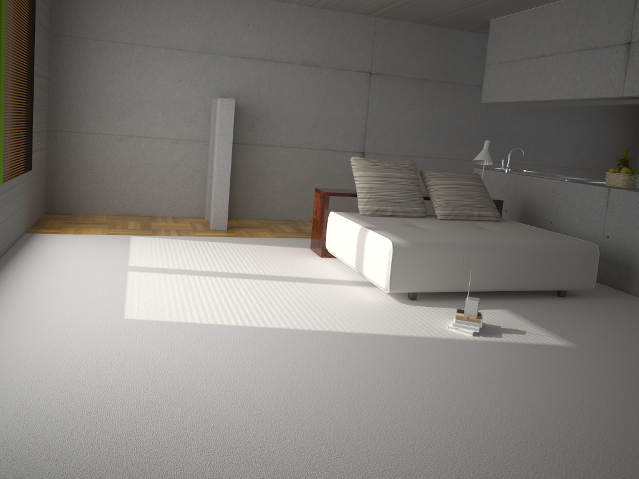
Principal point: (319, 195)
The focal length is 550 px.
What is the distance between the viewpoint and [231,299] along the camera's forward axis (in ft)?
14.1

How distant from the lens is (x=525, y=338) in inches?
155

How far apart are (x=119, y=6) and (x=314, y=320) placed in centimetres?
537

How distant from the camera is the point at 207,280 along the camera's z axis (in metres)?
4.76

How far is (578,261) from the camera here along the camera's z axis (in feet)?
16.5

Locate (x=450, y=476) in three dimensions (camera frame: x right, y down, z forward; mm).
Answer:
(532, 1140, 2234)

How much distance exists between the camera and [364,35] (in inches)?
327

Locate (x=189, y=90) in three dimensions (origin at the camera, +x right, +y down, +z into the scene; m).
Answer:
(-1.80, -1.46, 7.64)

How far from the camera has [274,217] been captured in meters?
8.25

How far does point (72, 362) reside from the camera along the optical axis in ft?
9.80

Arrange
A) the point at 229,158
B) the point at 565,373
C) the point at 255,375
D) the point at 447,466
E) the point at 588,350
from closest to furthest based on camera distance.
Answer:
1. the point at 447,466
2. the point at 255,375
3. the point at 565,373
4. the point at 588,350
5. the point at 229,158

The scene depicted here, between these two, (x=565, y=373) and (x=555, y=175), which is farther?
(x=555, y=175)

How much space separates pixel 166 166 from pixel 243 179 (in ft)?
3.56

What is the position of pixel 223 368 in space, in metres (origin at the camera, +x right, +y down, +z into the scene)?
(-0.53, 0.96, 3.05)

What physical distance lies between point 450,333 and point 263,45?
532 cm

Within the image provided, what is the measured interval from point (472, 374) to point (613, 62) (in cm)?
419

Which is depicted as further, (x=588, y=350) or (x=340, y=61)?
(x=340, y=61)

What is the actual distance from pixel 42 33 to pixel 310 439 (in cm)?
593

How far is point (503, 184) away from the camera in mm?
7492

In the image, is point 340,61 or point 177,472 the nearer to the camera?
point 177,472

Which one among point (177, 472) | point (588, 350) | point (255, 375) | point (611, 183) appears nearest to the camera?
point (177, 472)

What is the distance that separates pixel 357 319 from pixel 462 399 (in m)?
1.25

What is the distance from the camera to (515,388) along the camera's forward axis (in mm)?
3102
